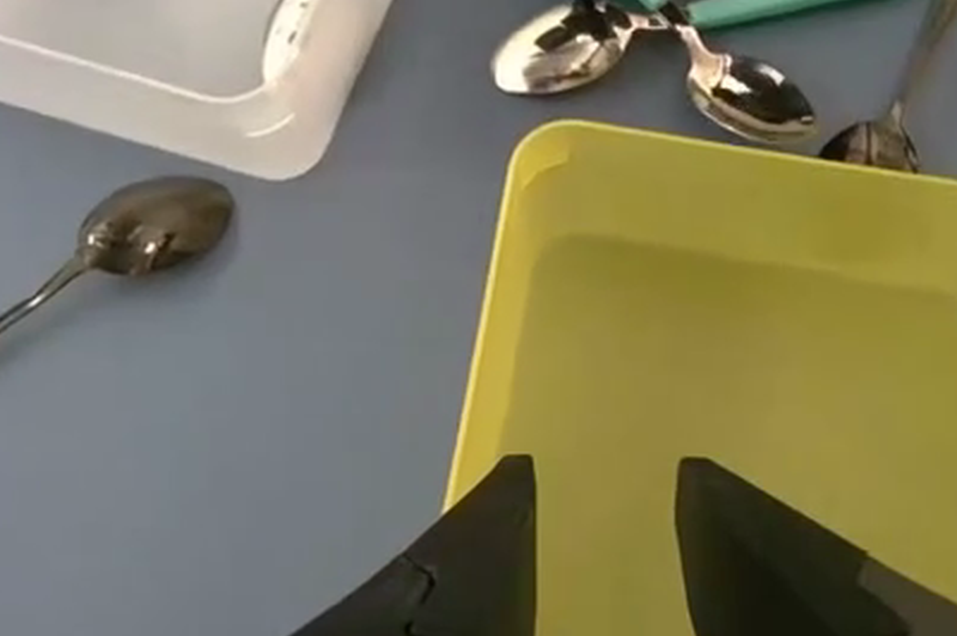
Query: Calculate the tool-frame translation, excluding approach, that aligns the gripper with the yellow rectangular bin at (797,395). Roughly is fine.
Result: right by 8 cm, down by 6 cm
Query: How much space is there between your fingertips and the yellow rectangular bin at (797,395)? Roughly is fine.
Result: 19 cm
